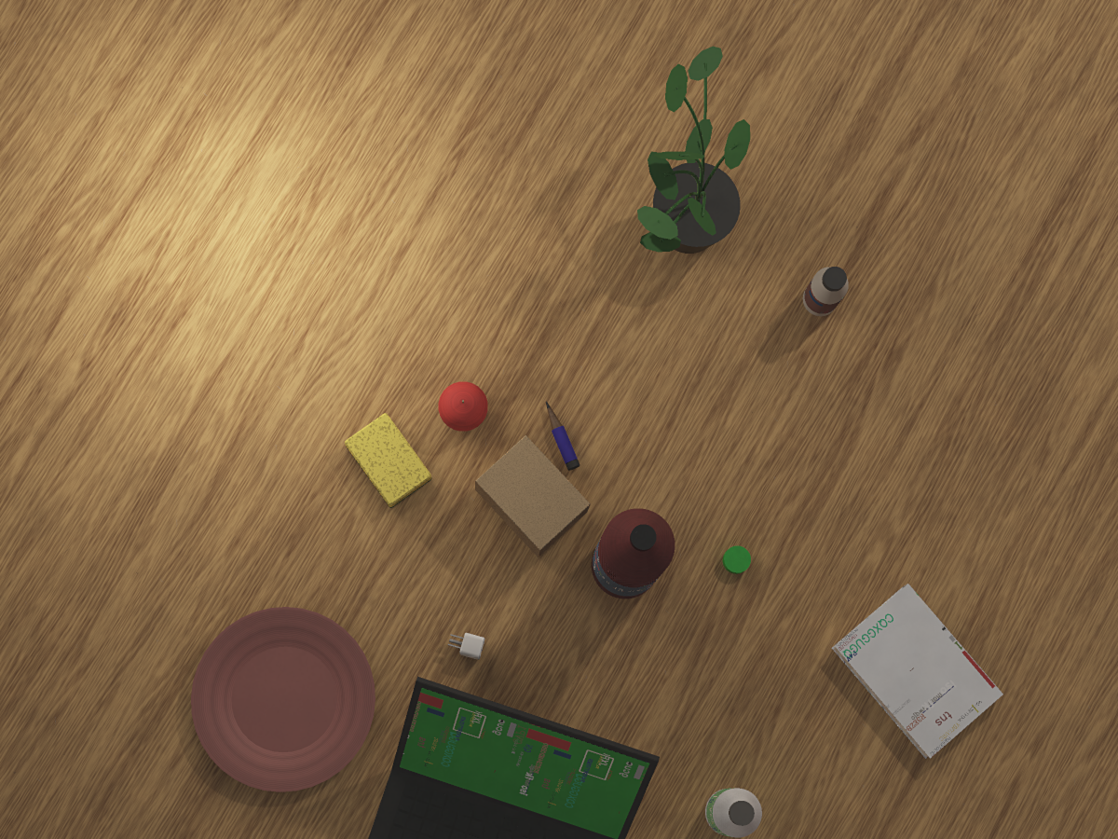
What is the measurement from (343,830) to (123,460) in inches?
21.87

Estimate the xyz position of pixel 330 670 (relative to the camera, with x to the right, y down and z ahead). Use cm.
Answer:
(-29.3, 32.2, 274.6)

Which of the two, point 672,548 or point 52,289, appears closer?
point 672,548

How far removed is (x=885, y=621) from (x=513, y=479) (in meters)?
0.514

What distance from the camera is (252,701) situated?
8.975ft

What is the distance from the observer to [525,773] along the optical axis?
2659 mm

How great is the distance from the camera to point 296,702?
2738mm

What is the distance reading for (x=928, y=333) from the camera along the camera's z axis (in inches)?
112.53

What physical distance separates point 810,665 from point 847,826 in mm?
210

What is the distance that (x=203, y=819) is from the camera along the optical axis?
2.712 m

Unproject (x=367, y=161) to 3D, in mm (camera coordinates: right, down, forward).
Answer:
(-257, -345, 2869)

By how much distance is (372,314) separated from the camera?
2833mm

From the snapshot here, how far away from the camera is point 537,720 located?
8.481ft

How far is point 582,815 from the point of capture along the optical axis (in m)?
2.690

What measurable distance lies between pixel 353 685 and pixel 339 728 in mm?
57

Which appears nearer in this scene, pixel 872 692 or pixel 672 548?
pixel 672 548

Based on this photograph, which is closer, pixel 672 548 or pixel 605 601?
pixel 672 548
